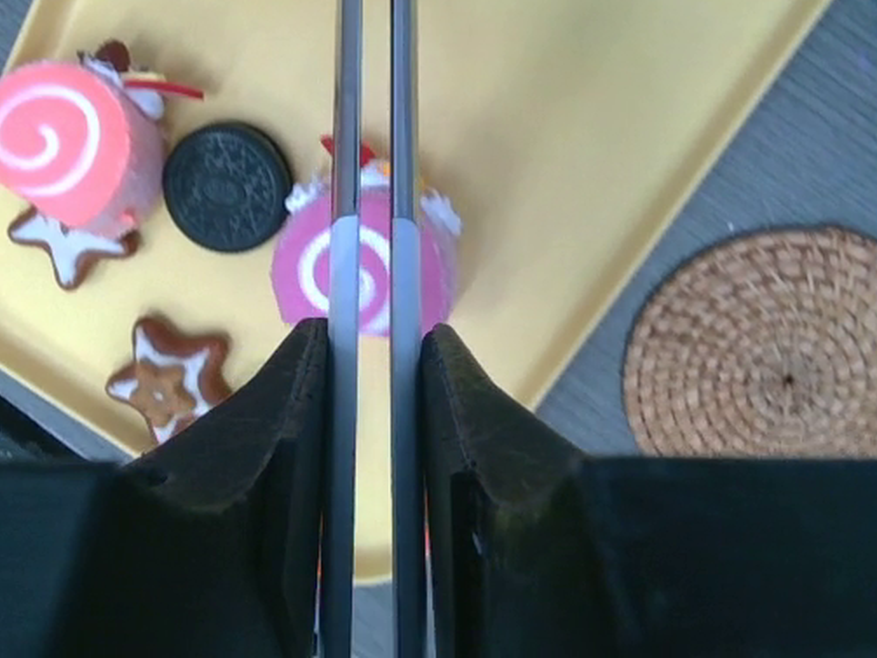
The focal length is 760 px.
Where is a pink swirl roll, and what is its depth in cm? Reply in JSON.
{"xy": [56, 135], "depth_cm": 23.7}
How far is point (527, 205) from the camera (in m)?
0.256
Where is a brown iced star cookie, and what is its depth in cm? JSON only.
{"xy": [168, 383], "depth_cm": 27.3}
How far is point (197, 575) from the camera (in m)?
0.050
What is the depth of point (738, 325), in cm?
25.0
